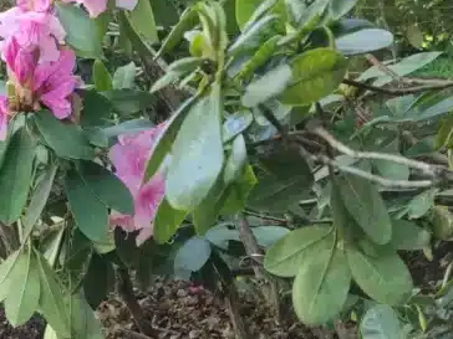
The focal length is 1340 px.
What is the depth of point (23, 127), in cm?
149.2
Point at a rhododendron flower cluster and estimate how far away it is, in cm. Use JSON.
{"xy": [26, 51], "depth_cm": 147.1}
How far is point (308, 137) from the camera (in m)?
1.392
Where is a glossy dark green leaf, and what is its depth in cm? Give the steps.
Position in the image: (196, 153)
Edges: (181, 210), (214, 86)
Apparent size = sqrt((214 - 181)^2 + (210 - 86)^2) = 128 px
True size: about 11.0 cm
Depth = focal length * true size / apparent size = 1340 * 11.0 / 128 = 115.2 cm
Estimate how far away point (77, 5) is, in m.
1.595
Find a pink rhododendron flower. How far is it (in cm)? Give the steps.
Position in the image: (137, 181)
Edges: (136, 132), (138, 241)
Apparent size = sqrt((138 - 136)^2 + (241 - 132)^2) = 109 px
True size: about 12.6 cm
Depth = focal length * true size / apparent size = 1340 * 12.6 / 109 = 154.9 cm
